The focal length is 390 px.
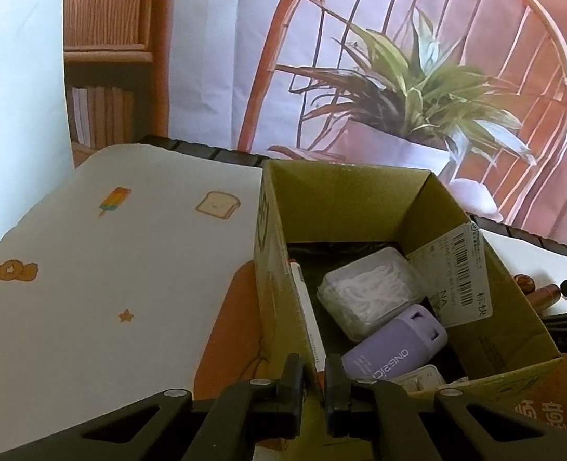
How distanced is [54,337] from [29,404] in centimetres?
5.9

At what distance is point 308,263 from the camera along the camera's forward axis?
0.331m

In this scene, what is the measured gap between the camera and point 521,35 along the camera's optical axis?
34.7 centimetres

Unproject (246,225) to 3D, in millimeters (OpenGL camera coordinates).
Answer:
(-38, 5, -391)

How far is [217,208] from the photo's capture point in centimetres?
40.7

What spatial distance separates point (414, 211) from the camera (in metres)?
0.330

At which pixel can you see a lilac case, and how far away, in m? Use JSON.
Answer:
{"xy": [394, 348], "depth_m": 0.237}

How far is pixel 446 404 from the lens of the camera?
0.252 ft

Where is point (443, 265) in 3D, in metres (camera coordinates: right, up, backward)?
(0.127, -0.027, -0.289)

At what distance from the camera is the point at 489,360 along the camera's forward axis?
23.1 centimetres

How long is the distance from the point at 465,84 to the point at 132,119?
18.05 inches

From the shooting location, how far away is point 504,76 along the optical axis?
1.265 ft

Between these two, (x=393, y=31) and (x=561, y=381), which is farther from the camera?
(x=393, y=31)

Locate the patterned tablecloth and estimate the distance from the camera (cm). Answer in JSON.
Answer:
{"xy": [83, 284], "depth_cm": 29.9}

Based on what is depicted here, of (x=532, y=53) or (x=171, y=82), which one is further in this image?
(x=171, y=82)

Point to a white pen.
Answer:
(309, 312)

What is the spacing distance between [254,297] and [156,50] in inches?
14.48

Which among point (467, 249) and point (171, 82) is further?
point (171, 82)

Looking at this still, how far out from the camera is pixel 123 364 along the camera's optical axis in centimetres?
24.8

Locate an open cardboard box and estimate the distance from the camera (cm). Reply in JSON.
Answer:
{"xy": [515, 336], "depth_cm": 21.0}

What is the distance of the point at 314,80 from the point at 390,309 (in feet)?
1.014
